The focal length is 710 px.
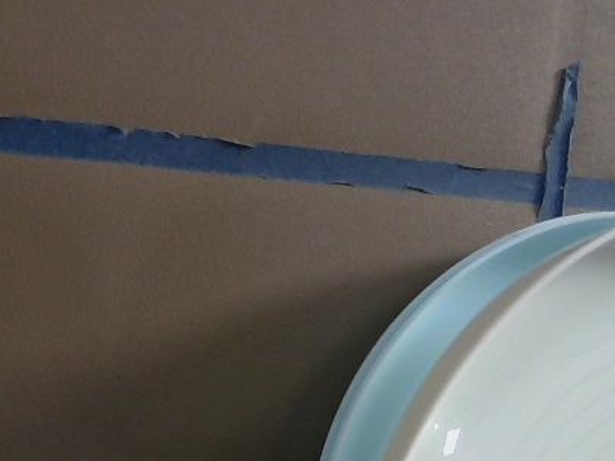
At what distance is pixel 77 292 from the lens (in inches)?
7.45

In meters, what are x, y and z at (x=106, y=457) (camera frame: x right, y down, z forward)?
(-0.056, 0.063, 0.192)

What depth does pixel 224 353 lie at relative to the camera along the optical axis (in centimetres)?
20.1

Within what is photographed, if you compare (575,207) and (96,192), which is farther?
(575,207)

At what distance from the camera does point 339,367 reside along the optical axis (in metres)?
0.211

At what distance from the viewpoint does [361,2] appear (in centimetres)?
21.1

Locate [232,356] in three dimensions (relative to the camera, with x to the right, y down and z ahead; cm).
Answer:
(-2.2, 3.6, 20.2)

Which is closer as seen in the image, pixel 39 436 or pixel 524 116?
pixel 39 436

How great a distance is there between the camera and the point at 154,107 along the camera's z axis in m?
0.195

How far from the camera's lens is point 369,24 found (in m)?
0.211

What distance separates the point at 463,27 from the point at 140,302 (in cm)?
12.7

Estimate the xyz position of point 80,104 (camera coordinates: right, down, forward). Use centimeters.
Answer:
(-6.0, -3.3, 18.9)

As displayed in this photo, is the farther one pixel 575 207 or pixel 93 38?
pixel 575 207

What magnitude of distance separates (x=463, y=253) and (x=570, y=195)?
4.2cm

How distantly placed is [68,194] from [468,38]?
12.7cm

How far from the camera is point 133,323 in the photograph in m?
0.193

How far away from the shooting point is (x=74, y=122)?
0.619 feet

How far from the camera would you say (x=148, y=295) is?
7.66 inches

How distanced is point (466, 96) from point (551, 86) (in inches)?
1.19

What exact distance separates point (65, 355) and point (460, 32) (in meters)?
0.149
